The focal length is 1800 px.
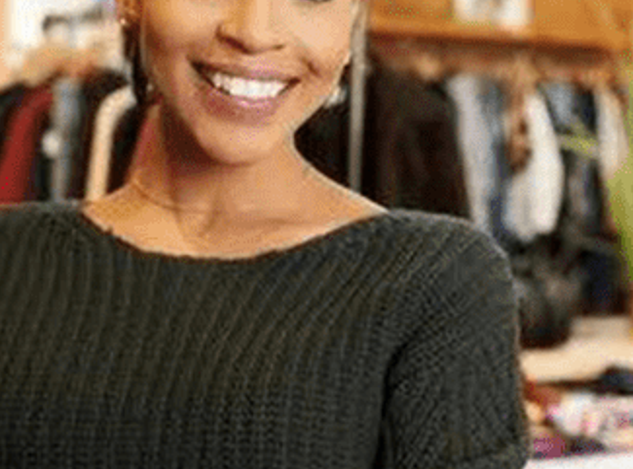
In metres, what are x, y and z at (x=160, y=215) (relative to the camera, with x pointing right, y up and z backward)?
(-0.10, 0.01, -1.22)

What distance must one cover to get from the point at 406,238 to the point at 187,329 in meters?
0.15

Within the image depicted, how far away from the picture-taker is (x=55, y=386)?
1.17m

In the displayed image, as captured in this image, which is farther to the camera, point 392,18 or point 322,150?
point 392,18

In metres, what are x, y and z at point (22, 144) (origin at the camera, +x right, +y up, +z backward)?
(-0.55, 0.17, -3.40)

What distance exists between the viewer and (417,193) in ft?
12.5

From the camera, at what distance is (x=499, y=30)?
6.05 m

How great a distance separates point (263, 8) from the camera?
1139mm

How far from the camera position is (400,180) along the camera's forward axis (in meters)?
3.85

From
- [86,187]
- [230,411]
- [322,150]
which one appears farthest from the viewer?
[86,187]

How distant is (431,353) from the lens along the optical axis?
1123 millimetres

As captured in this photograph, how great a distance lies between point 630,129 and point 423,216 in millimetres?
2268

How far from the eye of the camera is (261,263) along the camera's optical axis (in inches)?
46.6

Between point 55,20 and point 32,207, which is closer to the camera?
point 32,207

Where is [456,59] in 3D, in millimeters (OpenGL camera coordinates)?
(475, 593, -6122)

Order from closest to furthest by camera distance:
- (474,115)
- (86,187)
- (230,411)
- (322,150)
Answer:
1. (230,411)
2. (322,150)
3. (86,187)
4. (474,115)

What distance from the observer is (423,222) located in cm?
118

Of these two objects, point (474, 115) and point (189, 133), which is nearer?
point (189, 133)

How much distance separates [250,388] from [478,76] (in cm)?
453

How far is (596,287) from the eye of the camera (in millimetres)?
5380

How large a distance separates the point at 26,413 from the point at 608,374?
221cm

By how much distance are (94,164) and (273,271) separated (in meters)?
1.93

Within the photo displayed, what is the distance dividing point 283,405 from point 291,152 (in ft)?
0.59
